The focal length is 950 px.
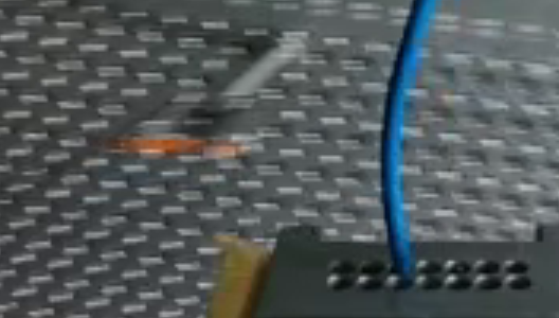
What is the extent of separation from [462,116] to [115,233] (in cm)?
19.3

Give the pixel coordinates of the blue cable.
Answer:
[417,33]

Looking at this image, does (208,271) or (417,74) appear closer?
(417,74)

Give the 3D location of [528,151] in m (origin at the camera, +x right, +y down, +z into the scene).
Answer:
(0.121, -0.004, 0.456)

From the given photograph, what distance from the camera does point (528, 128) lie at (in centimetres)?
45.3

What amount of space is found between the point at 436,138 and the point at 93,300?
0.207 meters

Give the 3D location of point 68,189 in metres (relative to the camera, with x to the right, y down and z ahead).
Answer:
(-0.108, 0.015, 0.517)

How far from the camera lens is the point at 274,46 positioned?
1.536 feet

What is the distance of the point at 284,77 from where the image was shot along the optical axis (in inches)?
18.60

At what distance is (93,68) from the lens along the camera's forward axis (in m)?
0.493

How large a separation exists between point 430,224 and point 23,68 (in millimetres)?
217

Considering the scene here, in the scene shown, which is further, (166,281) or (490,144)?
(166,281)

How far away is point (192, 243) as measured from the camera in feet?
1.680

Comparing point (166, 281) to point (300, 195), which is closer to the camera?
point (300, 195)

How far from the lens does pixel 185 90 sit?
48.5 cm

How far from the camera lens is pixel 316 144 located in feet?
1.574

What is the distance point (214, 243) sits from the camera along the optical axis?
510mm

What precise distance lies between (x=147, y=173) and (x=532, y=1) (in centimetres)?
21.3
